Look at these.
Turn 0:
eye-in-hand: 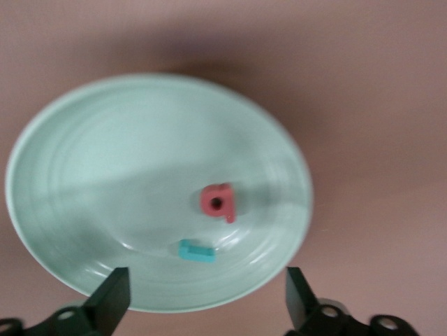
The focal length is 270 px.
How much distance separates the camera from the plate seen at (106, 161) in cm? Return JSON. {"answer_cm": 17.5}
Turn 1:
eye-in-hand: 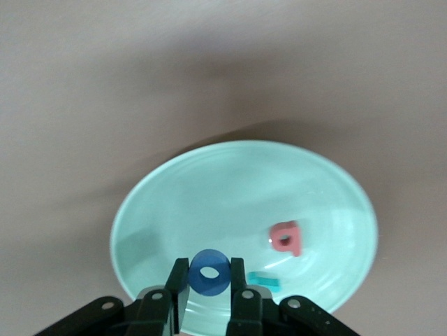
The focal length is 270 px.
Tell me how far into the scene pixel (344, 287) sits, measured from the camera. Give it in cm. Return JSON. {"answer_cm": 22.3}
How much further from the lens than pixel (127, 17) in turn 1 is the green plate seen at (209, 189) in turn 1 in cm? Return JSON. {"answer_cm": 4.2}
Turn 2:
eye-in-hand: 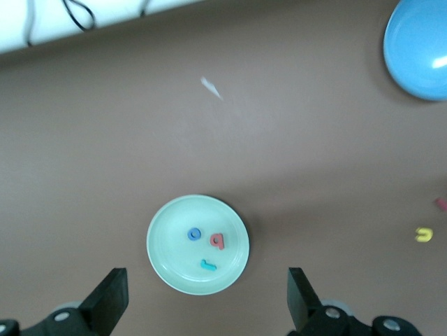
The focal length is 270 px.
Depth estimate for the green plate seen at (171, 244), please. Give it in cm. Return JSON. {"answer_cm": 53.6}
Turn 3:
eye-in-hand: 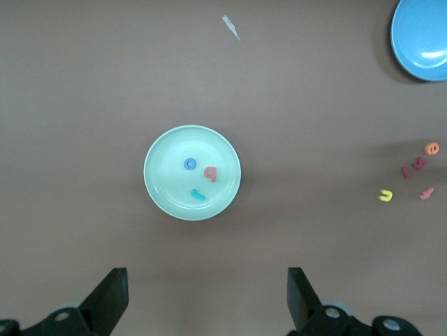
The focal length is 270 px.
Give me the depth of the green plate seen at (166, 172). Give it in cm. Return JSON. {"answer_cm": 56.5}
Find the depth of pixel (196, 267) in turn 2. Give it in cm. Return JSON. {"answer_cm": 53.8}
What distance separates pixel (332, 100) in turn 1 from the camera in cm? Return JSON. {"answer_cm": 17.5}
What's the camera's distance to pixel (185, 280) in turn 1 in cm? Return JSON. {"answer_cm": 14.9}
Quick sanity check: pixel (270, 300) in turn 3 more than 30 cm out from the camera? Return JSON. {"answer": true}
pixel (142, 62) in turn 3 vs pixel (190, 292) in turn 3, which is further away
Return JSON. {"answer": "pixel (190, 292) in turn 3"}
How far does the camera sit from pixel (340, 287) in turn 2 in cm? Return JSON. {"answer_cm": 53.1}
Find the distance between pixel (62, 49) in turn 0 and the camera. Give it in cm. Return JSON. {"answer_cm": 14.8}
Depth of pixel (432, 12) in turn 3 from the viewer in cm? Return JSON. {"answer_cm": 52.9}
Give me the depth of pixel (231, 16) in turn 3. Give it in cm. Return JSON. {"answer_cm": 52.4}
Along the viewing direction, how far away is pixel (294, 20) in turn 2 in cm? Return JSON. {"answer_cm": 49.0}
